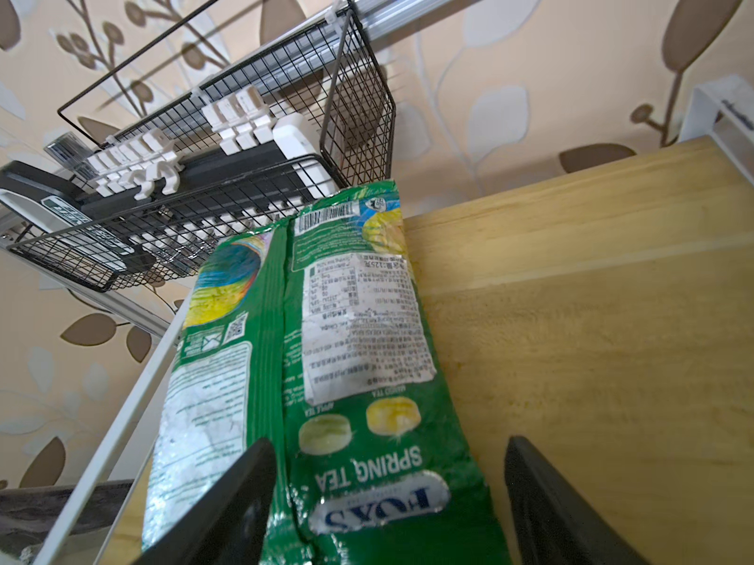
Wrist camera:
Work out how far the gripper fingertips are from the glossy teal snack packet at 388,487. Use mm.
Close to 8 millimeters.
